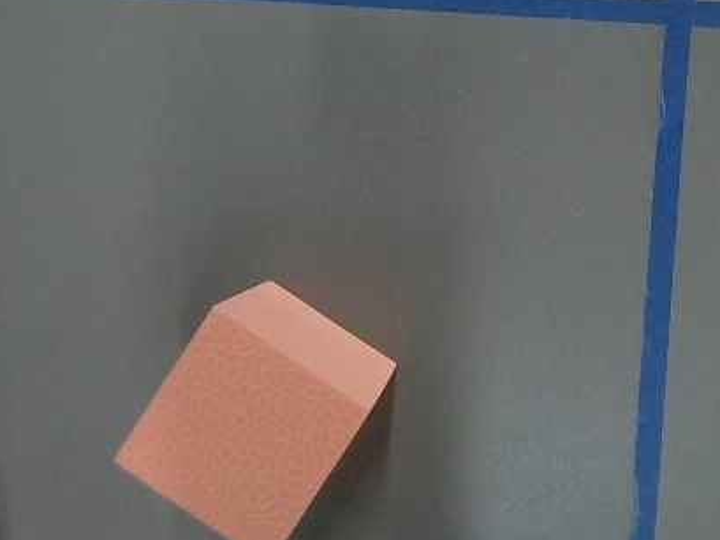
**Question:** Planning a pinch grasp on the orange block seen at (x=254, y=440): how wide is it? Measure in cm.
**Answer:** About 5.9 cm

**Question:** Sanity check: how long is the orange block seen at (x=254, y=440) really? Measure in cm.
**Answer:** About 8.4 cm

